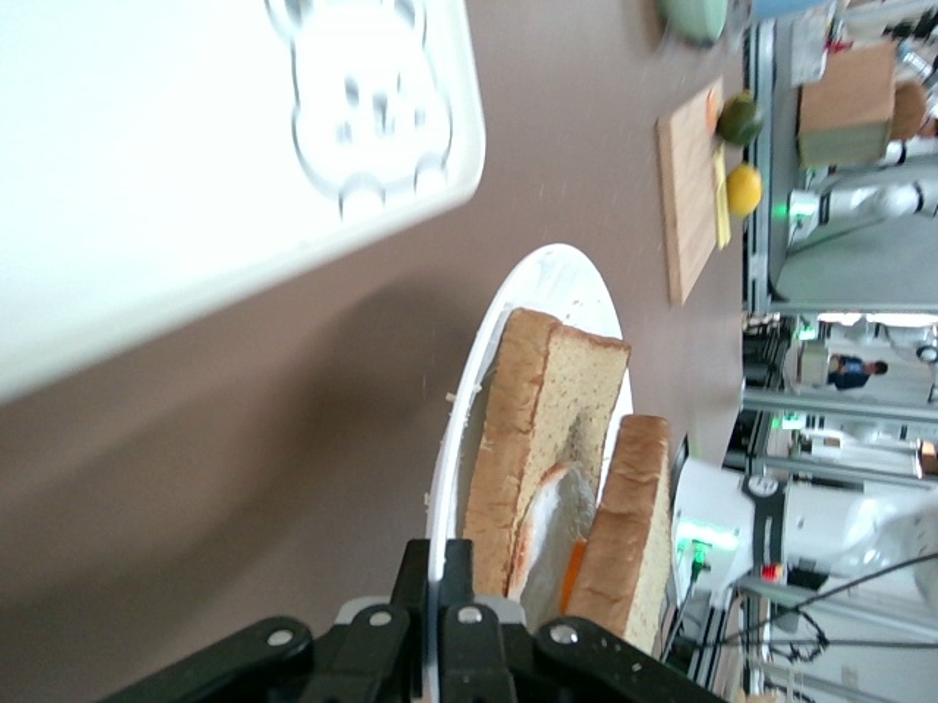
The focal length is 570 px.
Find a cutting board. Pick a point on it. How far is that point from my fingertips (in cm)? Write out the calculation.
Where the fingertips would meet: at (437, 572), depth ≈ 16.4 cm
Cutting board: at (689, 147), depth ≈ 75.2 cm
Ahead = object depth - fingertip depth = 75.2 - 16.4 = 58.8 cm
Right of the fingertips ≈ 29.8 cm
Down from the fingertips ≈ -34.3 cm
Total distance = √(ahead² + right² + down²) = √(58.8² + 29.8² + (-34.3)²) = 74.3 cm
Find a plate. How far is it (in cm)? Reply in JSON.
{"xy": [554, 281], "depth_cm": 23.7}
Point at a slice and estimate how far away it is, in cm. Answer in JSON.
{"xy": [559, 372], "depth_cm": 20.1}
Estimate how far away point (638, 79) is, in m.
0.60
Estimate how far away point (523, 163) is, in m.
0.39
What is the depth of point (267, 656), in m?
0.10
